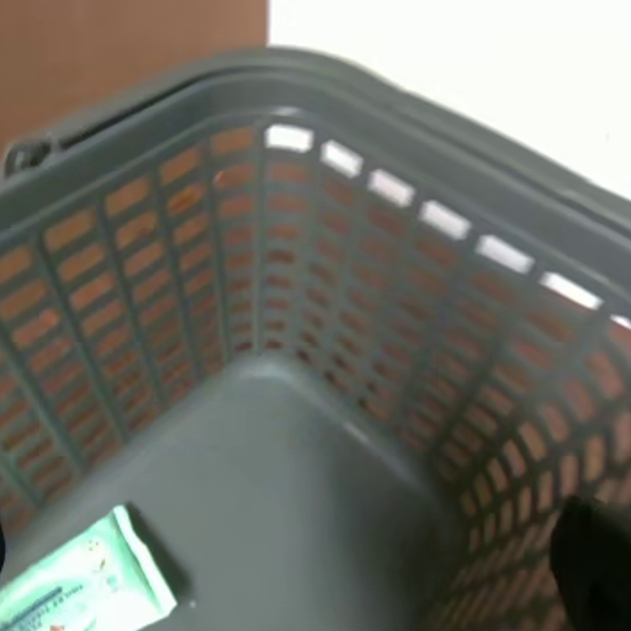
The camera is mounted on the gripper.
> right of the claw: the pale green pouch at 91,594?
No
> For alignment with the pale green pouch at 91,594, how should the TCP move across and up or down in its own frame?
0.109 meters to the left, 0.230 meters down
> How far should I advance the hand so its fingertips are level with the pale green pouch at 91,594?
0.170 meters
